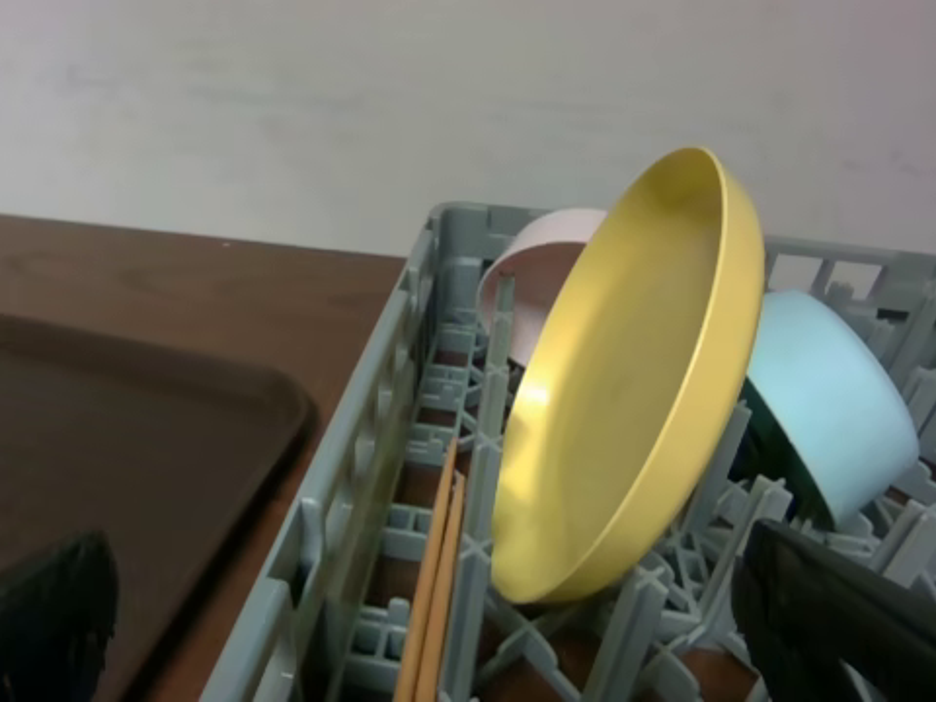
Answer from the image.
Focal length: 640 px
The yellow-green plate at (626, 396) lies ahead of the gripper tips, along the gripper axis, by 16.5 centimeters.
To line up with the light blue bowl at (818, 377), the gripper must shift right.
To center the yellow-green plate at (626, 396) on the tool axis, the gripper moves 8.9 centimeters to the right and 6.0 centimeters down.
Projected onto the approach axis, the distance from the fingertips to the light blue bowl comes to 16.7 centimeters.
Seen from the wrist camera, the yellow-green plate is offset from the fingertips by 8.9 centimeters to the right.
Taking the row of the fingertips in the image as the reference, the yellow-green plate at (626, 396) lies above it.
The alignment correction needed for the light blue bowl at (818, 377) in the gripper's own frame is 17.0 centimeters to the right and 5.1 centimeters down.
